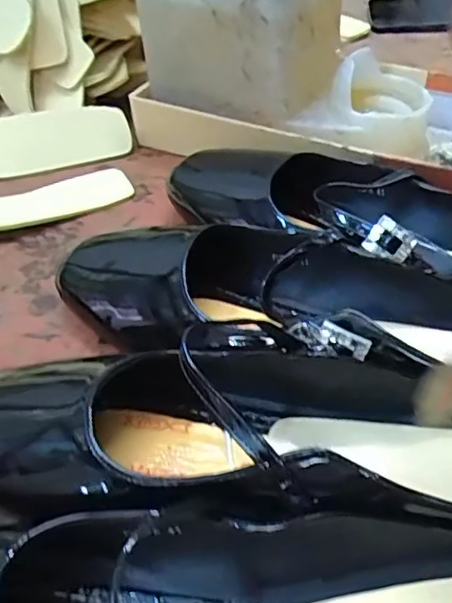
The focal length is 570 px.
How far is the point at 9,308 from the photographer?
34.4 cm

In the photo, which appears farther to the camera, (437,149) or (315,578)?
(437,149)

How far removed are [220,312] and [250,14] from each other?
187 millimetres

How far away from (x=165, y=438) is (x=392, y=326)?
0.129m

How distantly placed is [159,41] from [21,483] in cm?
32.5

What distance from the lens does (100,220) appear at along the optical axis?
40.1 cm

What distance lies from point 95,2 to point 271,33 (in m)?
0.163

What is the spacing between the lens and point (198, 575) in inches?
8.26

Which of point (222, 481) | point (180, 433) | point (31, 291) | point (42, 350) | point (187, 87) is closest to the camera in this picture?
point (222, 481)

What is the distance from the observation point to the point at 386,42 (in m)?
0.601

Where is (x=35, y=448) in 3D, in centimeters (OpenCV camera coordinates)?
(-7.8, 6.1, 23.9)

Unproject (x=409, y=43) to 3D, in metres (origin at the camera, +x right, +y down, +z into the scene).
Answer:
(0.187, -0.258, 0.592)

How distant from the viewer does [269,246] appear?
321 millimetres

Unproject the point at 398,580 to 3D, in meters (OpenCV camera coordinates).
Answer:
(0.063, 0.103, 0.198)

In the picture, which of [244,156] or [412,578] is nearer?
[412,578]

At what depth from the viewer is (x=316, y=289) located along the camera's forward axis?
12.48 inches

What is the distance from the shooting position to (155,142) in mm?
463

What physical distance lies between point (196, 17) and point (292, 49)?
6.6cm

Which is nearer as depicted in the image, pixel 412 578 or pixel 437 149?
pixel 412 578

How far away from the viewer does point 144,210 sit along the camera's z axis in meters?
0.409

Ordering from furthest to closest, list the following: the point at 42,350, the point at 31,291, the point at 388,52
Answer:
the point at 388,52, the point at 31,291, the point at 42,350

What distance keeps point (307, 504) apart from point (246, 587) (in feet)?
0.138

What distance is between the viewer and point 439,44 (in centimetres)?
58.7
